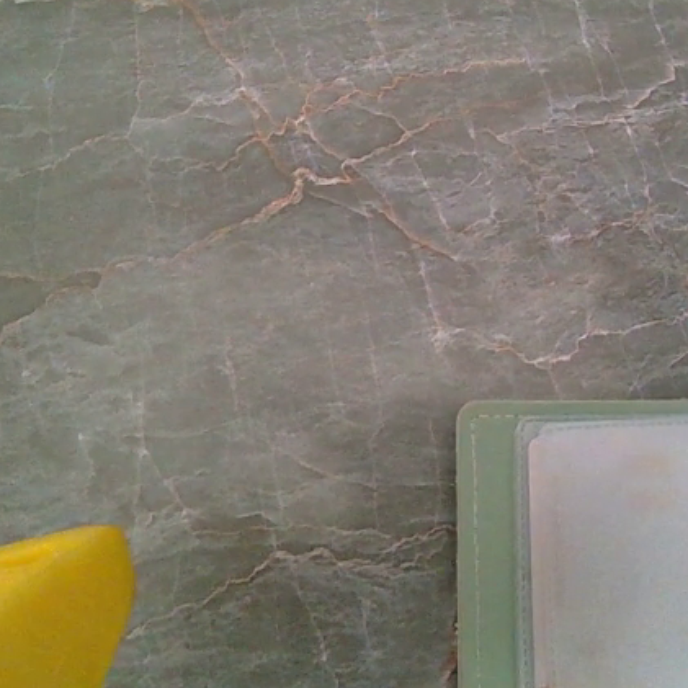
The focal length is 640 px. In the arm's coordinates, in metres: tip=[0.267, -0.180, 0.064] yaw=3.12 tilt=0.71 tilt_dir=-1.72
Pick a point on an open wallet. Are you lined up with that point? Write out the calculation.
Open wallet: at (657, 548)
Spot straight below the gripper: (422, 514)
Offset right in the image ≈ 0.051 m
Offset up in the image ≈ -0.008 m
Image right, in the arm's axes = (cos(yaw), sin(yaw)) = (cos(3.12), sin(3.12)) = (-1.000, 0.022)
Image up, in the arm's axes = (-sin(yaw), cos(yaw)) = (-0.022, -1.000)
Move = offset right · image right + offset up · image up = 0.051 · (-1.000, 0.022) + (-0.008) · (-0.022, -1.000) = (-0.051, 0.009) m
New position = tip + move = (0.267, -0.180) + (-0.051, 0.009) = (0.216, -0.171) m
Length of the move = √((-0.051)² + 0.009²) = 0.052 m
Lined up (within 0.02 m)? 0.052 ≥ 0.02, so no
